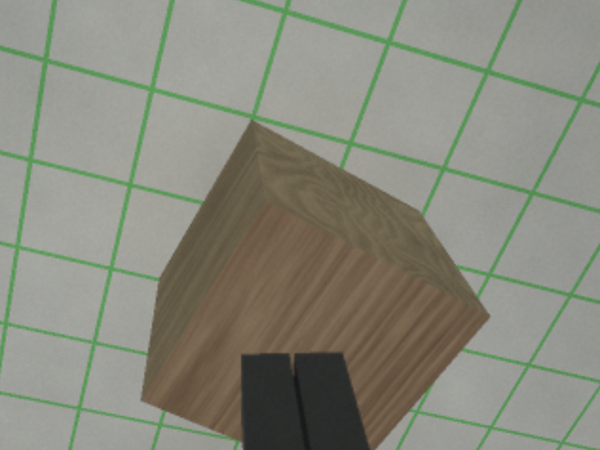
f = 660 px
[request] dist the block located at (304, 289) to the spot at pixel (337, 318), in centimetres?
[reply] 0.9cm
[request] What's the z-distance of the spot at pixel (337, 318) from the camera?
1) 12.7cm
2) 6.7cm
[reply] 1
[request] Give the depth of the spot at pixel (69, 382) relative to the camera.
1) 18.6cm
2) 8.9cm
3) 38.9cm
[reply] 1
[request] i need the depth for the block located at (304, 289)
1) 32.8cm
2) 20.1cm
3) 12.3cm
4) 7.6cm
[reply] 3
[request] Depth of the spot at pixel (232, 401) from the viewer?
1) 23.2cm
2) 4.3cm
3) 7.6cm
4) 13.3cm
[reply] 4
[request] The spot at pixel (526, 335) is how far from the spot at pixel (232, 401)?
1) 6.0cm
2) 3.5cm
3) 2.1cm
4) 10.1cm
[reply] 4
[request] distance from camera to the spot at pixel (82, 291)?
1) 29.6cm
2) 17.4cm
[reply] 2
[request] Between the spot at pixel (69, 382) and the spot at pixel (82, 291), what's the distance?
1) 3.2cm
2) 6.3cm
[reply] 1
